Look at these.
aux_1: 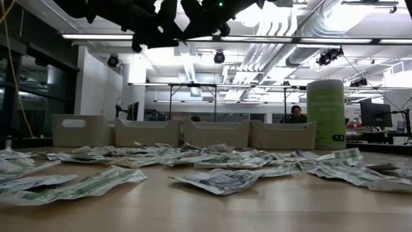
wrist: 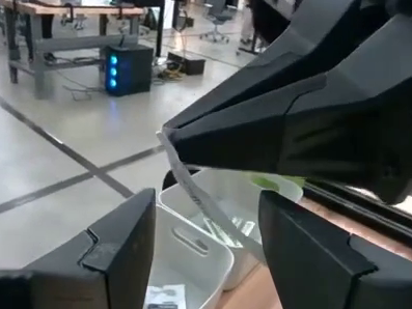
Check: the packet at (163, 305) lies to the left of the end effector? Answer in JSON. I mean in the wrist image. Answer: {"value": true}
